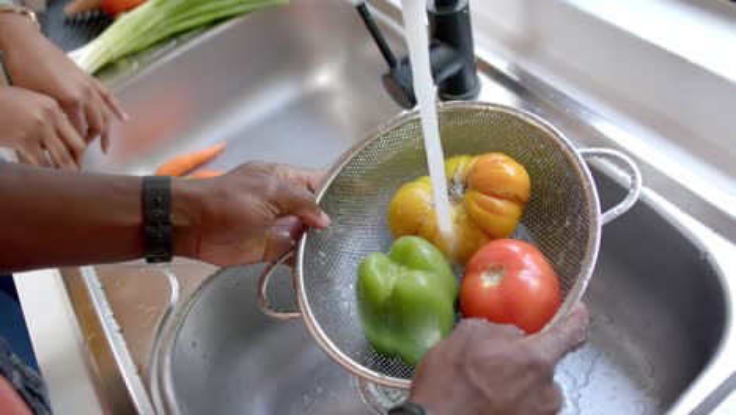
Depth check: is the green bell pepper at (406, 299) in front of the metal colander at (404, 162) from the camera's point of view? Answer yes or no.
yes
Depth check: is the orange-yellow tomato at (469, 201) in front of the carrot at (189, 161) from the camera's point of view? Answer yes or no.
yes
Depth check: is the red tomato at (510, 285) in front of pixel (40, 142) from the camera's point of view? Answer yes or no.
yes
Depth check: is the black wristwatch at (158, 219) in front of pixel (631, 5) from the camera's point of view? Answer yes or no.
yes
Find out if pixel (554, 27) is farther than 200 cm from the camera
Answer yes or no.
no
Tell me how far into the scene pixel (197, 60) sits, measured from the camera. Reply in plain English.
The camera is separated from pixel (197, 60) by 123.2 cm.
